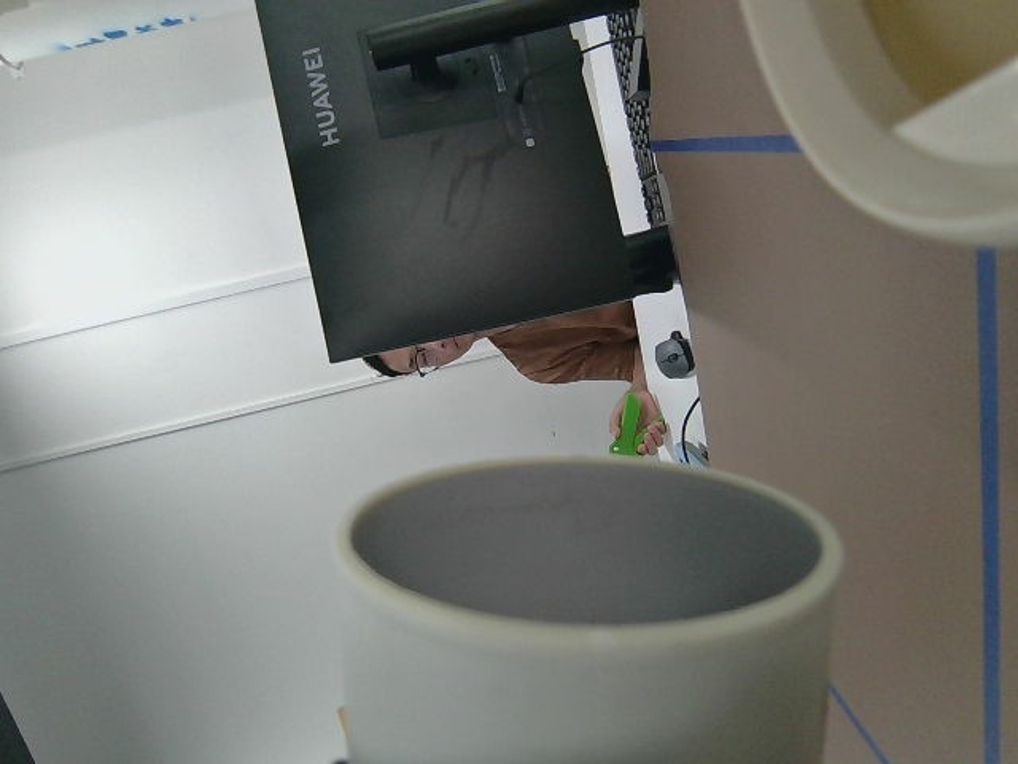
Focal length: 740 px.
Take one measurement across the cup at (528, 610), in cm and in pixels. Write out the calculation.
Physical size ≈ 7.4 cm
Endpoints: (344, 610), (831, 610)
Size in pixels = 831 - 344 = 487 px
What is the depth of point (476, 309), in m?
0.740
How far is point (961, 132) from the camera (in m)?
0.095
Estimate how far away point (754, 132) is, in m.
0.457
